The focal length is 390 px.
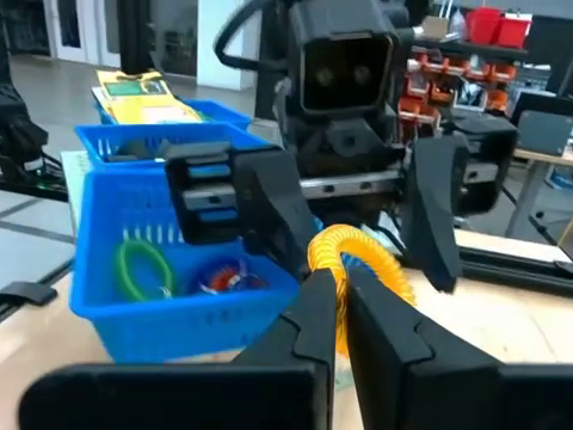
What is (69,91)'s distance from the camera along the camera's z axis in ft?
15.863

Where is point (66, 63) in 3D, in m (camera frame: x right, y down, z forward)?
(-3.246, -2.227, 5.748)

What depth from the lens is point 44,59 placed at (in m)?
5.795

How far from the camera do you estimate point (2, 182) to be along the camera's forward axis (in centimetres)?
68.3

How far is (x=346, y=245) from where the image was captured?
130 mm

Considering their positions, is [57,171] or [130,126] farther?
[57,171]

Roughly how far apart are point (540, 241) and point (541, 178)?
600 millimetres

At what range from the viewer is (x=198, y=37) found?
16.864 feet

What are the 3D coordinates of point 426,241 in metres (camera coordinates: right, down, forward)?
(0.060, 0.011, 0.162)

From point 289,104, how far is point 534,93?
2.057 meters

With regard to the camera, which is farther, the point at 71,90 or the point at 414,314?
the point at 71,90

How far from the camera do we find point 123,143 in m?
0.345

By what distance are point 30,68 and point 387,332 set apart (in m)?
6.795

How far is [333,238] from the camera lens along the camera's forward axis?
0.126 metres

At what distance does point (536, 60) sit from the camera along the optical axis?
13.476ft

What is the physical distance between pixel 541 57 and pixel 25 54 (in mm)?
6848

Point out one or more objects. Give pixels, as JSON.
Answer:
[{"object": "red ring", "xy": [225, 280]}, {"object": "green ring", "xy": [137, 264]}]

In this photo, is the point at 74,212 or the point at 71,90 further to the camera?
the point at 71,90
